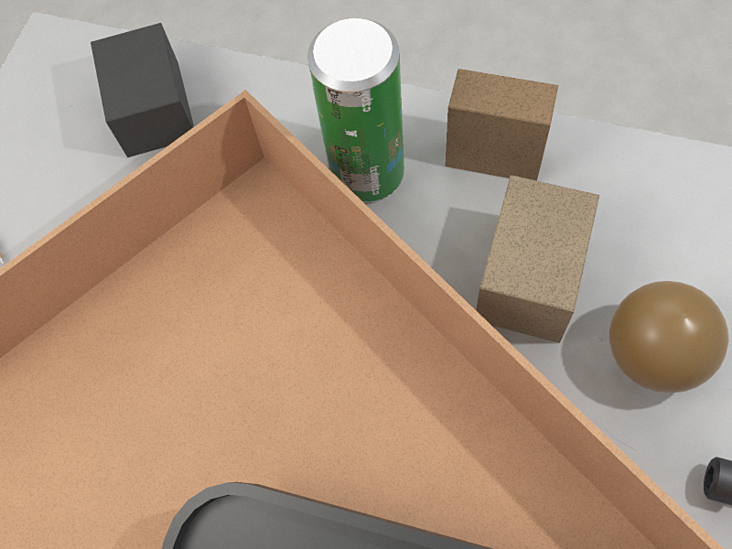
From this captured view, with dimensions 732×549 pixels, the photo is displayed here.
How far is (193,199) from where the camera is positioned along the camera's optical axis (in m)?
0.56

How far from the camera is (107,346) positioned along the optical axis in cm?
53.7

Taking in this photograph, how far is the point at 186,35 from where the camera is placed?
6.099 feet

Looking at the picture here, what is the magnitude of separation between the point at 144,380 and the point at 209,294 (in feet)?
0.23

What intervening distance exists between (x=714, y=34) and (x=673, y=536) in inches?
63.27

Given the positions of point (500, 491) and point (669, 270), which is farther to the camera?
point (669, 270)

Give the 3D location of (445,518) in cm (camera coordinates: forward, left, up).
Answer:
(47.7, -4.7, -14.4)

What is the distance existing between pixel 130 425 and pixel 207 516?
0.328 feet

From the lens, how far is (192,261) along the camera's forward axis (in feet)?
1.83

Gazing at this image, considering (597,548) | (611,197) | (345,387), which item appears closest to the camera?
(597,548)

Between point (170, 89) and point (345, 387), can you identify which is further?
point (170, 89)

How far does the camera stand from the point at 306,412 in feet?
1.67

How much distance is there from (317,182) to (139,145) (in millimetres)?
157

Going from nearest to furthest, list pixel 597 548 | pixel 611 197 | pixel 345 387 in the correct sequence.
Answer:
pixel 597 548, pixel 345 387, pixel 611 197

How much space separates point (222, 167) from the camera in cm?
56.3

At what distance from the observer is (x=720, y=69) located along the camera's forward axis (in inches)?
67.91

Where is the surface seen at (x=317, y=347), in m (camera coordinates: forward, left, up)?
(0.527, 0.031, -0.047)

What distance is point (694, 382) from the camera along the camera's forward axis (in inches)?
18.18

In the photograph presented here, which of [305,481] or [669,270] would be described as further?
[669,270]

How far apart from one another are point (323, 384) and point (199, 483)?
0.10m

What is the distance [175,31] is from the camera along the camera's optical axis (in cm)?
186.5

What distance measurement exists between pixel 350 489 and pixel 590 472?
0.14 meters

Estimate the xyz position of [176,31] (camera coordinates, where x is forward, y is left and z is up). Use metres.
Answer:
(1.865, 0.438, 0.560)
